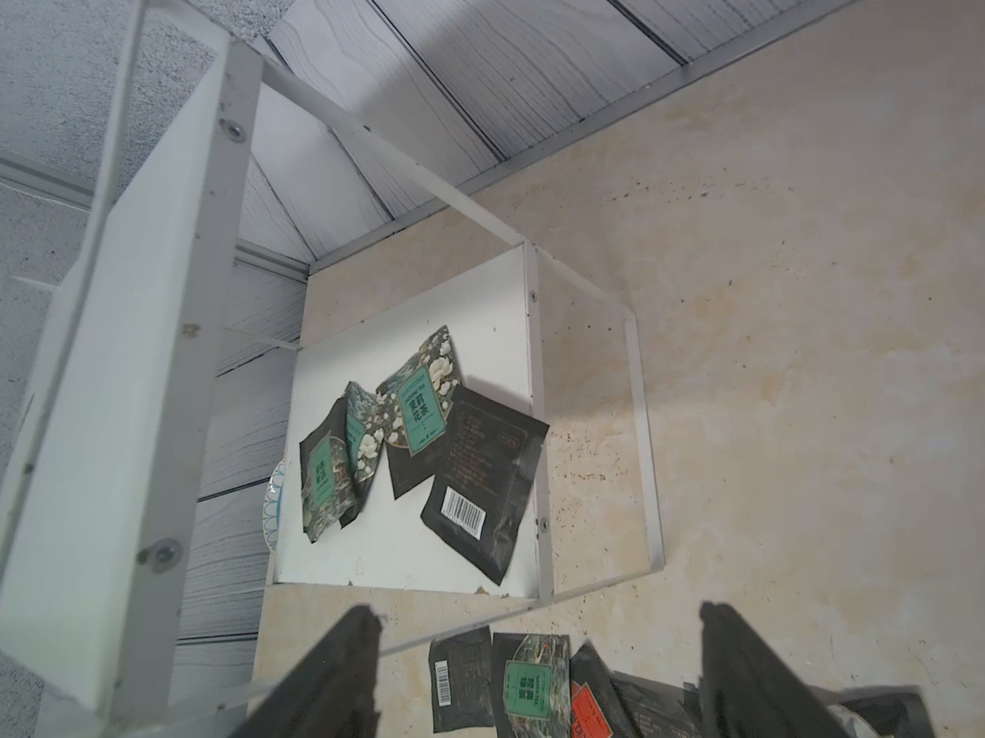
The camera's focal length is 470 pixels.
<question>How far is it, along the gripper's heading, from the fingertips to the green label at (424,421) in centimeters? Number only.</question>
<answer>20.2</answer>
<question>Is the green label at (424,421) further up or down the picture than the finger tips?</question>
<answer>up</answer>
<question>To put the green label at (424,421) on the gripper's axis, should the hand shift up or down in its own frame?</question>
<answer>down</answer>
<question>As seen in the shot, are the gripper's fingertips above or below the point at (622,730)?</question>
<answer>above</answer>
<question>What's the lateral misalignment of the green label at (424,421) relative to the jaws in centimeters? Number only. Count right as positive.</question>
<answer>-8.3</answer>
